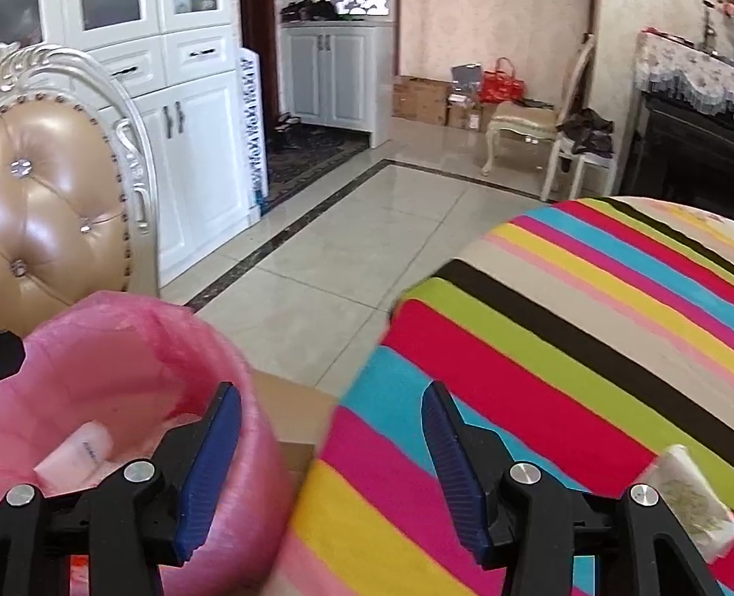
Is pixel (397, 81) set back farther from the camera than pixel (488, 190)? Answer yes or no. yes
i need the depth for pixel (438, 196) Roughly 2.42 m.
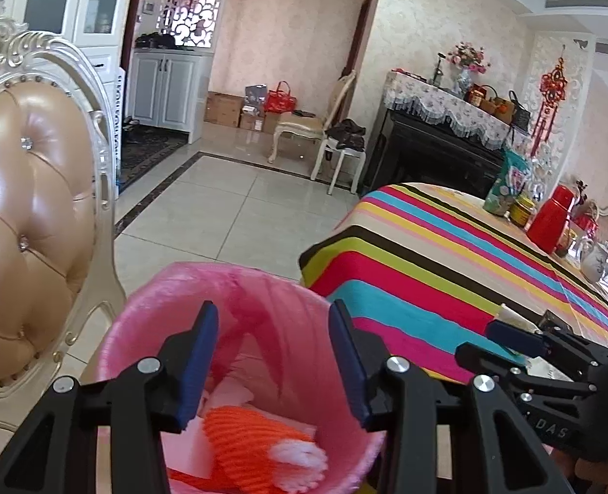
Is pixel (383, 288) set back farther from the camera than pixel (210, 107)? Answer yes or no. no
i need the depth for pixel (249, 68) Roughly 3.55 m.
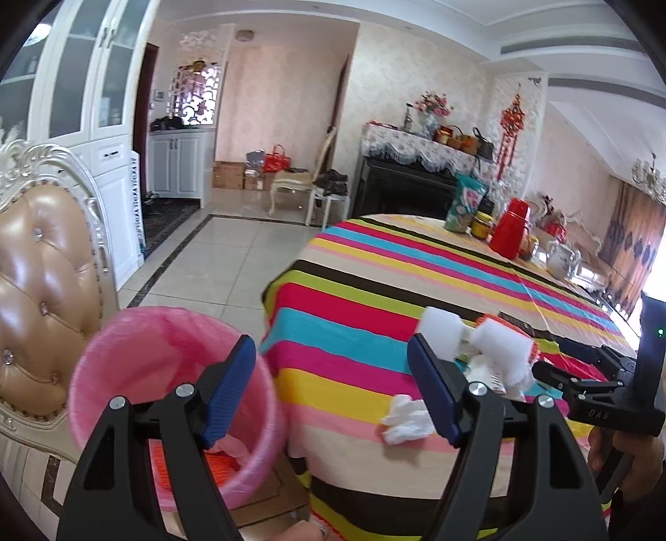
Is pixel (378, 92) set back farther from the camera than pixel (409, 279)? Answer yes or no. yes
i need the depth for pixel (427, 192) Roughly 2.40 m.
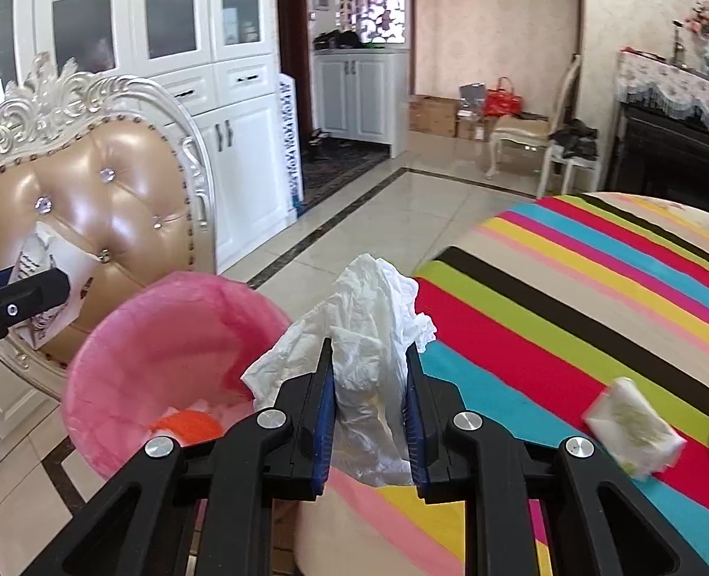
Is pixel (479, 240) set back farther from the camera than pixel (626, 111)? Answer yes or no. no
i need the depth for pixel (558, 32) Roughly 2.61 m.
